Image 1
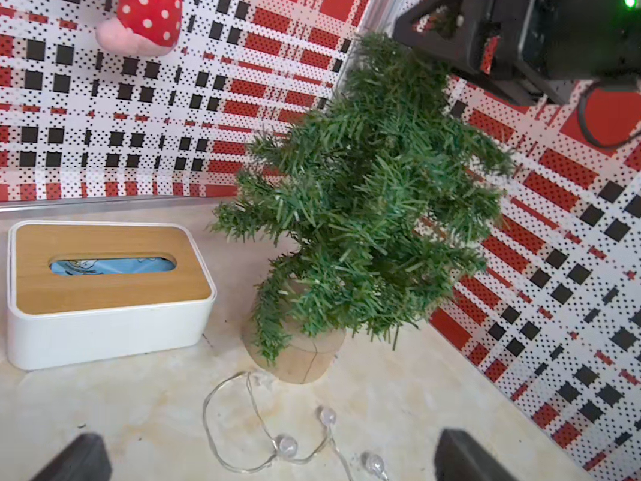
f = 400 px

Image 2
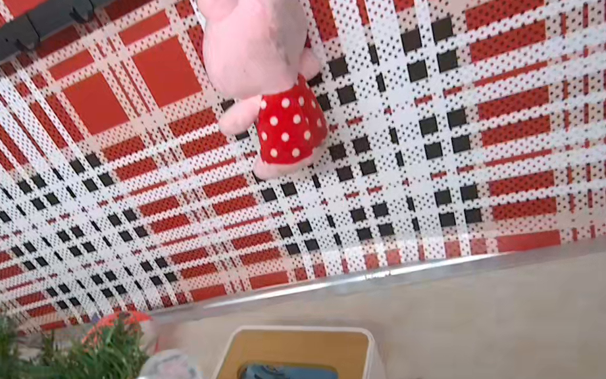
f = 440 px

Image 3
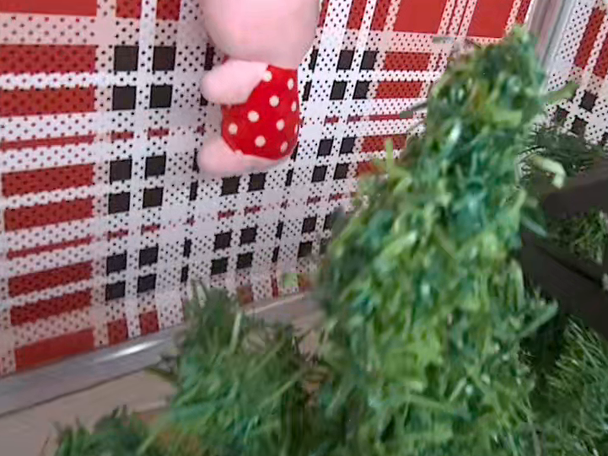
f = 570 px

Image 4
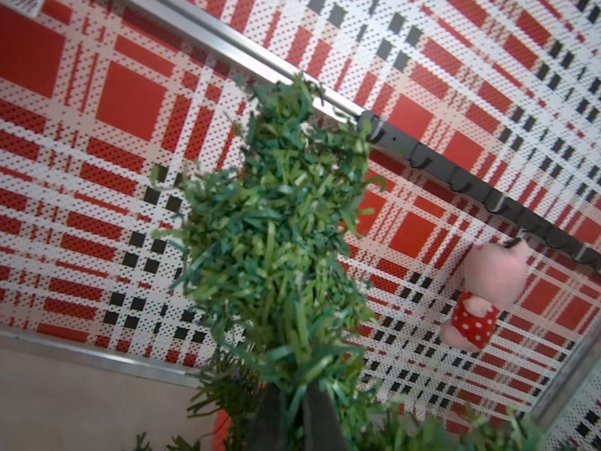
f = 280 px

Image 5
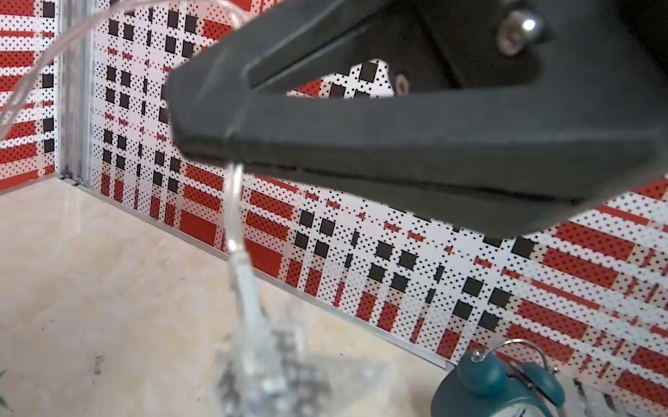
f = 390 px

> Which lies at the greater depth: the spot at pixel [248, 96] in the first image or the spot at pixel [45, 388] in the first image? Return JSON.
{"result": "spot at pixel [248, 96] in the first image"}
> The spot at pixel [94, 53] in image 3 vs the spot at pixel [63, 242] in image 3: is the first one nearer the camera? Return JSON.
{"result": true}
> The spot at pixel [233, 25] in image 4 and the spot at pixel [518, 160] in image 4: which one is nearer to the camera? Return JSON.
{"result": "spot at pixel [233, 25] in image 4"}
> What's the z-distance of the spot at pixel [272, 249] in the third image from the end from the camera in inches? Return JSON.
{"result_in": 27.8}
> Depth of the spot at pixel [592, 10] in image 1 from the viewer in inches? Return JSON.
{"result_in": 8.9}
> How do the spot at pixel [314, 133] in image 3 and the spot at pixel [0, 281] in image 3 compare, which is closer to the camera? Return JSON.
{"result": "spot at pixel [0, 281] in image 3"}
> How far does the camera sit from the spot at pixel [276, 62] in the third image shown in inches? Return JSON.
{"result_in": 17.2}
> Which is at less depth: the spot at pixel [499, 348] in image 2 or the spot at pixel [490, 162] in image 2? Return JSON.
{"result": "spot at pixel [499, 348] in image 2"}
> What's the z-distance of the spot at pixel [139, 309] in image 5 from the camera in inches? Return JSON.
{"result_in": 16.0}
